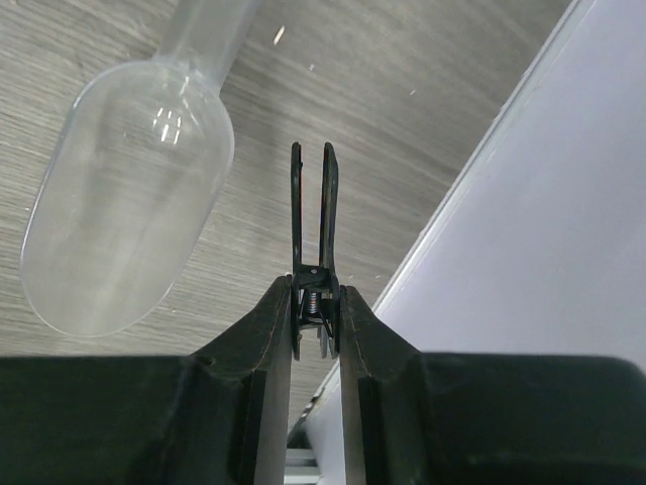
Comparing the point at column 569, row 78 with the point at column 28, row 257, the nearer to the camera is the point at column 28, row 257.
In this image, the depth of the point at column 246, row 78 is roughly 18 cm.
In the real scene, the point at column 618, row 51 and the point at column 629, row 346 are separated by 16 cm, point to point.
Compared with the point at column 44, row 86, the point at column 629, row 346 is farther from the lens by 4 cm.
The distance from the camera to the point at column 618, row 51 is 22 cm.
